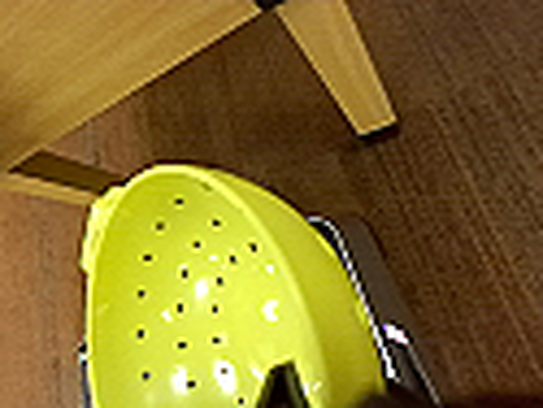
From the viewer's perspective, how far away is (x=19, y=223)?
1617mm

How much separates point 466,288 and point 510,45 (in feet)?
1.54

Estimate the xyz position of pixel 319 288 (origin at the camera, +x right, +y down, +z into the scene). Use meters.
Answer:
(0.021, 0.037, 0.174)

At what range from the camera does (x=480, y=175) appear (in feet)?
2.45

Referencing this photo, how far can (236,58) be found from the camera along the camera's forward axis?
1.11 meters

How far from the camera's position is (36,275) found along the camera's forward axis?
1489mm

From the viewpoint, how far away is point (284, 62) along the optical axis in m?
1.02

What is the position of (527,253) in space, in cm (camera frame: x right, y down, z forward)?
(44.7, 8.7, 69.3)

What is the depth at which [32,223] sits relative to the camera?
5.127ft

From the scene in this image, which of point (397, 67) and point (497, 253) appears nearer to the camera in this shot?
point (497, 253)

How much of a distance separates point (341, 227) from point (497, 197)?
1.062 feet

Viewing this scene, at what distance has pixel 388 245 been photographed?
2.664 ft

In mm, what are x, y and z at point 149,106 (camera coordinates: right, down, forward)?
(-401, -323, 1286)

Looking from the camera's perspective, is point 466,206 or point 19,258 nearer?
point 466,206

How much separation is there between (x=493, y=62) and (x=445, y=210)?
301 millimetres

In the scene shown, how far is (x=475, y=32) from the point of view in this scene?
79.1 cm

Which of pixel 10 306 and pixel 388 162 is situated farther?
pixel 10 306

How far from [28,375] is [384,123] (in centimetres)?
150.9

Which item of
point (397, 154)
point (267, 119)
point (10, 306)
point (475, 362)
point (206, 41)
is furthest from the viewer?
point (10, 306)

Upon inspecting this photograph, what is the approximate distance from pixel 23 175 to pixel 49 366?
34.64 inches

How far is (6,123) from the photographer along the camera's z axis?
1.052ft

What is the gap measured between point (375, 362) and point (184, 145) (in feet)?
3.52

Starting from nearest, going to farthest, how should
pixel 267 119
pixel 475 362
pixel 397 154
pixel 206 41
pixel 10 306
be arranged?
pixel 206 41 < pixel 475 362 < pixel 397 154 < pixel 267 119 < pixel 10 306
